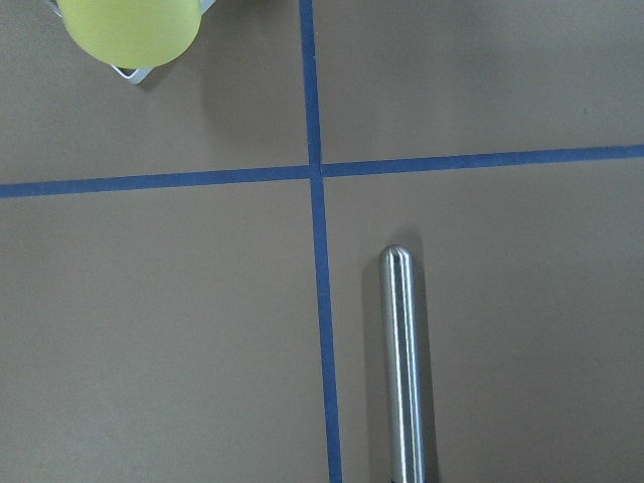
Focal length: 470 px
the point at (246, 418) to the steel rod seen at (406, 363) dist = 128 millimetres
